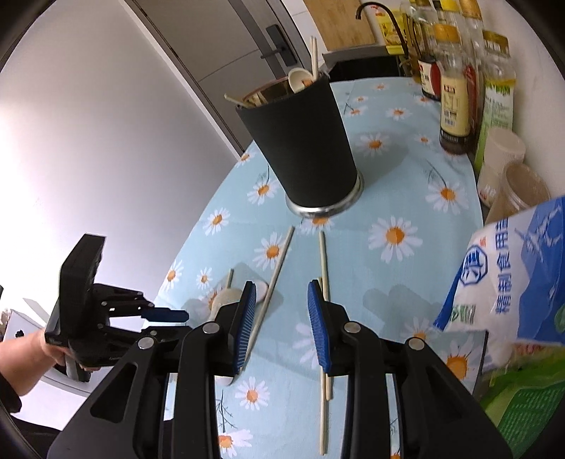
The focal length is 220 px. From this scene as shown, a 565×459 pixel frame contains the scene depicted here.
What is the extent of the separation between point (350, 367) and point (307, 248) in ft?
0.67

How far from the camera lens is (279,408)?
164 mm

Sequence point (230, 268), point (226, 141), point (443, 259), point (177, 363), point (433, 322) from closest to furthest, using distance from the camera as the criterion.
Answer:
point (177, 363)
point (433, 322)
point (443, 259)
point (230, 268)
point (226, 141)

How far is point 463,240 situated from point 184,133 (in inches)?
66.82

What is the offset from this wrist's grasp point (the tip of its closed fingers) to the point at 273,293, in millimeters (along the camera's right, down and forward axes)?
(-9, 33, 119)

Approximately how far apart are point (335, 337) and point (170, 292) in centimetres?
33.5

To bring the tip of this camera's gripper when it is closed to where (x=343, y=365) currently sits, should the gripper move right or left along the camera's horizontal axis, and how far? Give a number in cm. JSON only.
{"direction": "right", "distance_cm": 2.2}

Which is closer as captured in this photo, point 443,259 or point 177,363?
point 177,363

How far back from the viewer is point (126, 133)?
102.1 cm

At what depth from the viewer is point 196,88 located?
1.26 m

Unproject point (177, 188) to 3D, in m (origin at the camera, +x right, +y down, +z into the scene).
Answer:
(-0.747, -0.338, 1.437)

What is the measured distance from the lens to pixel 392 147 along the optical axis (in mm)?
299

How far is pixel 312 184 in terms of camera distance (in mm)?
250

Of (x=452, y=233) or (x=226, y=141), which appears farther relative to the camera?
(x=226, y=141)

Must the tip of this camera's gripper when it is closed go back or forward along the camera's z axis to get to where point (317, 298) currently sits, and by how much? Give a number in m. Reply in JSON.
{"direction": "back", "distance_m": 0.026}

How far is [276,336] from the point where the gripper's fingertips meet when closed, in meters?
0.11

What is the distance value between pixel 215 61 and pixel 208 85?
224 millimetres

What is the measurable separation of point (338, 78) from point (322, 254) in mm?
886

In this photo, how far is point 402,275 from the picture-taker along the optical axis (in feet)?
0.64

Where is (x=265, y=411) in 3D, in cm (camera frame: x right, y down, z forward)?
(-1.5, 18.1, 16.7)

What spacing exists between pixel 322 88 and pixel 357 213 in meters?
0.16

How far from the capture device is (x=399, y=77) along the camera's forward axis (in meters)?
0.45

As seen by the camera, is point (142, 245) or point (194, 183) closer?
point (142, 245)

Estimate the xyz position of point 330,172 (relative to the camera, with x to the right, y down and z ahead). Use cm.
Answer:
(5.8, -7.1, 23.8)

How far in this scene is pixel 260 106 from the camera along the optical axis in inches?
6.89

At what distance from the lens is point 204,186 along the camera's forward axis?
1.63 m

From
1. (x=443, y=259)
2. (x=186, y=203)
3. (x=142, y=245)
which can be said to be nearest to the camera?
(x=443, y=259)
